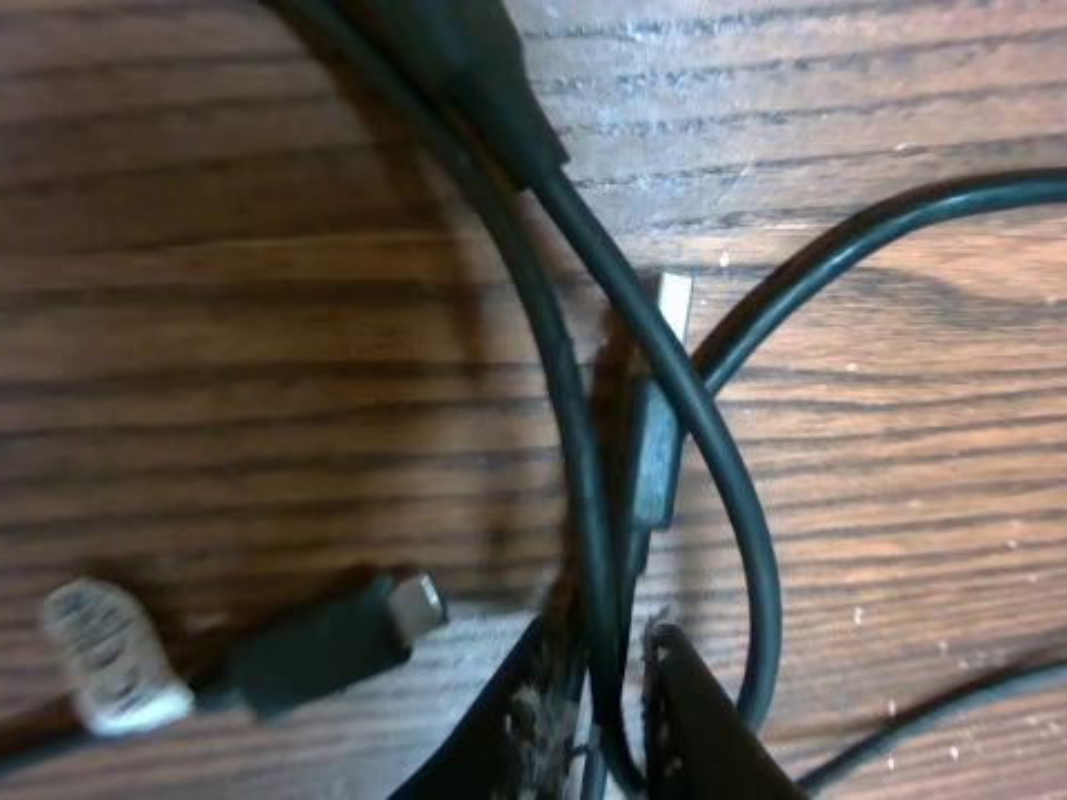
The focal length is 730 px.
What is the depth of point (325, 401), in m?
0.09
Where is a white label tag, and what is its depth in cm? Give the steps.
Position in the image: (132, 696)
Opposite edges: (75, 583), (148, 730)
Span in pixels = sqrt((148 - 75)**2 + (730 - 583)**2) = 164 px
True span ~ 2.0 cm
Distance from the camera = focal length * true span / span in pixels = 730 * 2.0 / 164 = 8.9 cm
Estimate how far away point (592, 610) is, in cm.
9.1
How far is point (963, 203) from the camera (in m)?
0.10
